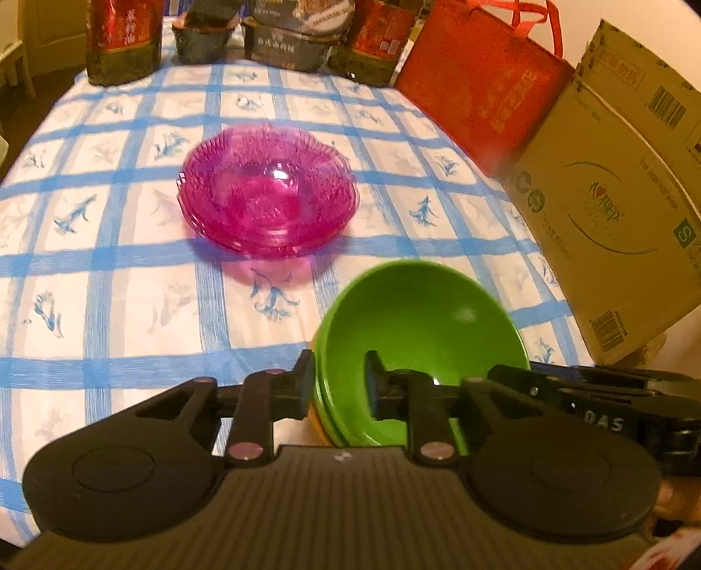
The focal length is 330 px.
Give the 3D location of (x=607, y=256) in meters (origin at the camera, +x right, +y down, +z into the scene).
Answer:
(0.403, -0.032, 0.372)

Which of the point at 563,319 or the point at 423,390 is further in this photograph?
the point at 563,319

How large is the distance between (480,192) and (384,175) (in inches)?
7.54

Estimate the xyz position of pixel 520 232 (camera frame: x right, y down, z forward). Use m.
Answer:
(0.306, -0.078, 0.496)

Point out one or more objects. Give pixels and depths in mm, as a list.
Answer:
- blue-checked white cloth (110,246): 274 mm
- cardboard box (614,211): 353 mm
- red bag (478,83): 508 mm

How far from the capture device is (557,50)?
18.10 inches

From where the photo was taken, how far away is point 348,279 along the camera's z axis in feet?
1.12

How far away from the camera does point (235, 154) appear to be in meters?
0.35

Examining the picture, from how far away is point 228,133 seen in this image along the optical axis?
33.7 centimetres

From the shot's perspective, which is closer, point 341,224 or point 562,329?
point 341,224

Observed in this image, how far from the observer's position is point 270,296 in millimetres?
305

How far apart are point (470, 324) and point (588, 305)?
357mm

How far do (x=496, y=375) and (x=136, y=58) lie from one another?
0.69 meters

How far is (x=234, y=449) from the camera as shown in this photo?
0.06 metres

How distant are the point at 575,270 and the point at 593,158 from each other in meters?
0.19

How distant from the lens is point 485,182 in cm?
55.1

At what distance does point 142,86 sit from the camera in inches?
16.87

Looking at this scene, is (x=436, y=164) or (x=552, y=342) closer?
(x=552, y=342)
